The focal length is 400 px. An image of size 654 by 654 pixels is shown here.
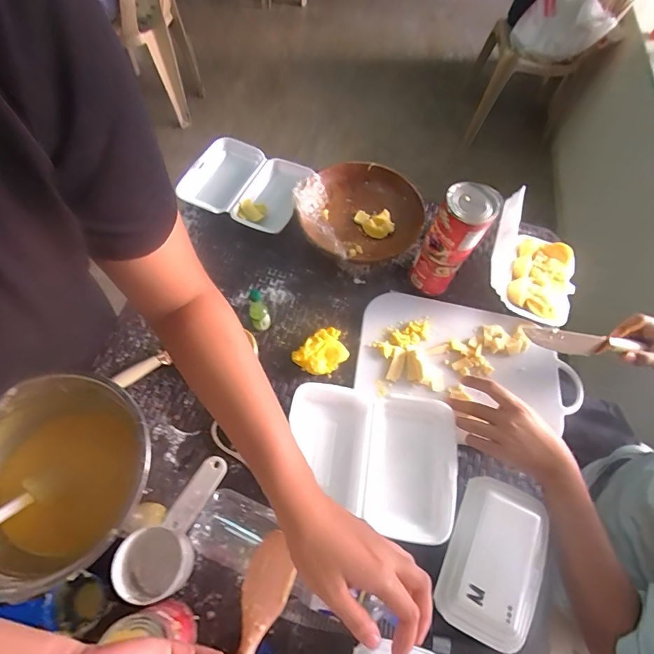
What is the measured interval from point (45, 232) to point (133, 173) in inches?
2.57

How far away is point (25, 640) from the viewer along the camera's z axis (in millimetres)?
268

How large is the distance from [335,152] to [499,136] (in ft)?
2.394

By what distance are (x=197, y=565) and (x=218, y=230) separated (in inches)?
20.61

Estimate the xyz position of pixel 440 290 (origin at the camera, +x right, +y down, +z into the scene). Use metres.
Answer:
(0.198, -0.064, 0.687)

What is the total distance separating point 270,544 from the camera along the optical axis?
456mm

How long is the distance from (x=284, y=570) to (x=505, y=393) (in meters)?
0.350

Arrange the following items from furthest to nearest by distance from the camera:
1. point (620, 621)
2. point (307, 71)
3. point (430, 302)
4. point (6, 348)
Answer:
point (307, 71) → point (430, 302) → point (620, 621) → point (6, 348)

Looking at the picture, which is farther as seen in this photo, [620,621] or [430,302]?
[430,302]

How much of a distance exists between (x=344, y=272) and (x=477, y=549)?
1.519 ft

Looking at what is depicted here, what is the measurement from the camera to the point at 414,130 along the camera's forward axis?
180.9 cm

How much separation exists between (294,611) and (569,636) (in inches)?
22.58

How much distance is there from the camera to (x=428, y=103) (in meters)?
1.707

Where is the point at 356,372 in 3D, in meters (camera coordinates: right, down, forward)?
(0.046, 0.073, 0.626)

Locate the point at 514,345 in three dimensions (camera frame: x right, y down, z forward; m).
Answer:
(0.304, 0.030, 0.641)

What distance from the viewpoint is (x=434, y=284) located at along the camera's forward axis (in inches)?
26.16

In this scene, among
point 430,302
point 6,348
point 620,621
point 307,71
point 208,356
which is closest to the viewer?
point 6,348

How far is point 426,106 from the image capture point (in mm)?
1720

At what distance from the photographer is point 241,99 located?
1826 millimetres

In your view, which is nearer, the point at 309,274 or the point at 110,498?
the point at 110,498

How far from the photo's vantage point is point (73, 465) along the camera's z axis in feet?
1.704

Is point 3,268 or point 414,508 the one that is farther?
point 414,508

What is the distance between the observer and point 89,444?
52.7 centimetres
